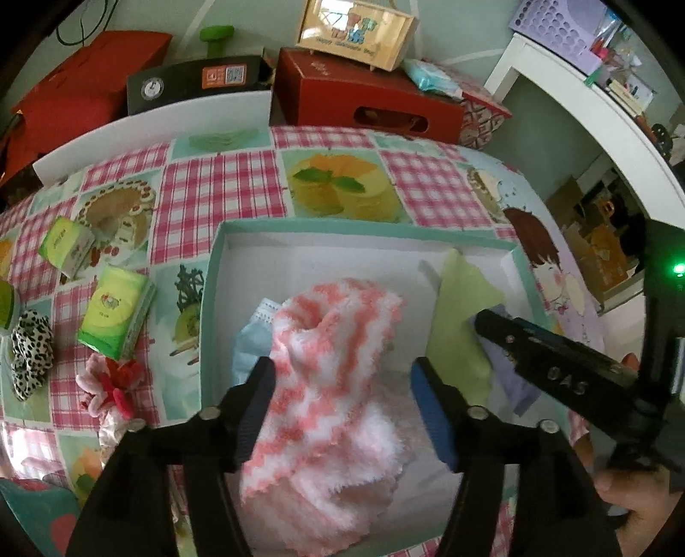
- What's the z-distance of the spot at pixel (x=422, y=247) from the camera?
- 22.5 centimeters
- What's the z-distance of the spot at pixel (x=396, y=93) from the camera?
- 33.4 centimeters
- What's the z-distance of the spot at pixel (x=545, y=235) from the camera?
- 30.6 centimeters
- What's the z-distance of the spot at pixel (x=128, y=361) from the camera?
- 12.8 centimeters
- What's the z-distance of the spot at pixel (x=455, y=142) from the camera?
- 43.4 centimeters
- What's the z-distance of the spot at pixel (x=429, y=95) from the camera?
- 36.1 centimeters
